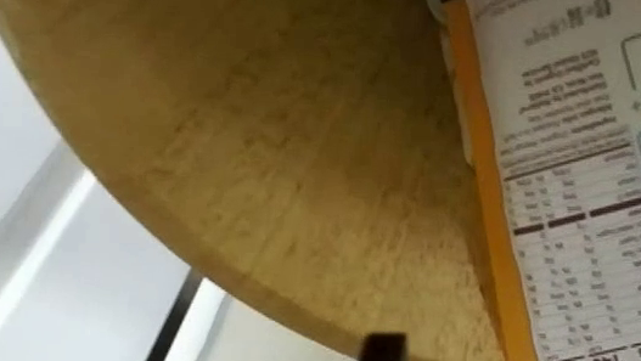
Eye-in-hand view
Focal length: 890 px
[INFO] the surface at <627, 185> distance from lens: 27.5 cm
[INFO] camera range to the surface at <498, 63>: 29.8 cm
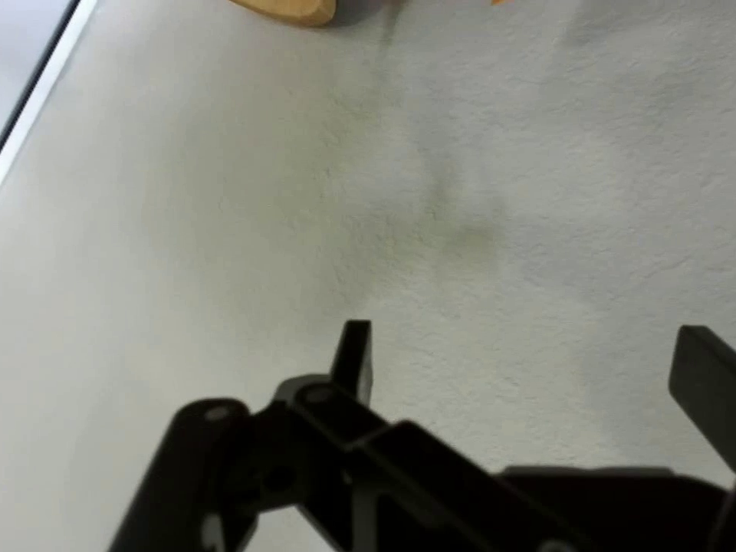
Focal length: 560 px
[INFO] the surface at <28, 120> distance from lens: 88.2 cm
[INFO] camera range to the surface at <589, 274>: 31.0 cm
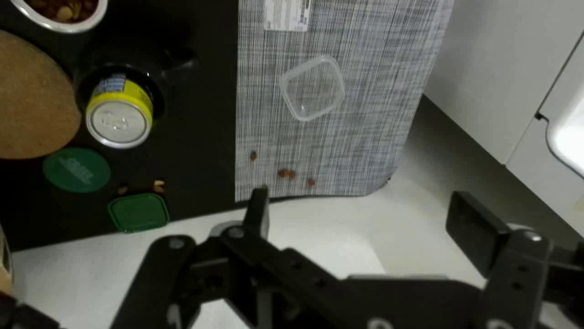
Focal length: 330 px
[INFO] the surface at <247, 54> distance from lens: 47.4 cm
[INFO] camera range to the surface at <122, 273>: 56.6 cm
